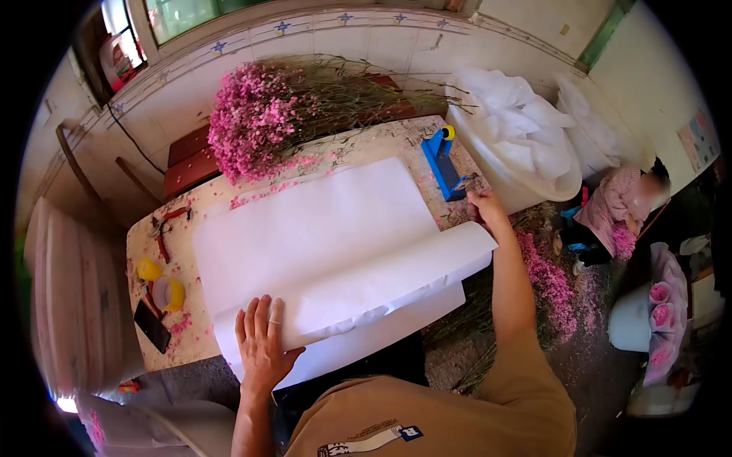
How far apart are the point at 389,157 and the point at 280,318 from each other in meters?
0.501

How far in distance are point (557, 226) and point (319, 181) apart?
6.255 ft

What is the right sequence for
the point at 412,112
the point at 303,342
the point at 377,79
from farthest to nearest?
the point at 377,79 > the point at 412,112 > the point at 303,342

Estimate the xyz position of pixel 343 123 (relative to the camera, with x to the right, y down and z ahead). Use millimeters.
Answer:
(-92, -346, 650)

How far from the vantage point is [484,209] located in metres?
0.486

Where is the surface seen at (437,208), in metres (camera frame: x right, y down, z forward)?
(0.170, -0.079, 0.615)

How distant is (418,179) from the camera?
635mm

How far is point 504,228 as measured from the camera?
0.441 metres

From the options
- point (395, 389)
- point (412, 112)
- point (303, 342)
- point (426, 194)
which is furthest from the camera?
point (412, 112)

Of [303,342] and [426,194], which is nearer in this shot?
[303,342]

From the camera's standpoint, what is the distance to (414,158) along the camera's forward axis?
25.91 inches

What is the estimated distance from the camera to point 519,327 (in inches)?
13.10

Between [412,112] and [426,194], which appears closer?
[426,194]

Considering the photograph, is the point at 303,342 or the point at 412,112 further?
the point at 412,112

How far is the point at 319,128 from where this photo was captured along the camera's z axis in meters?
0.645

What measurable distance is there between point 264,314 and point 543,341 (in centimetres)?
141.0

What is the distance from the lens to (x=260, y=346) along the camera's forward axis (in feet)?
1.101

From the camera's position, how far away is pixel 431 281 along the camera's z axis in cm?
43.5

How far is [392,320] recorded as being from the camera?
0.474 meters

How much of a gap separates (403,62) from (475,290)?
113.4 cm

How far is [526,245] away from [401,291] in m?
0.987

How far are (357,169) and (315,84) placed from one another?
0.969 feet

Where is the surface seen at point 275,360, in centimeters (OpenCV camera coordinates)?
(-17.0, 21.2, 34.0)
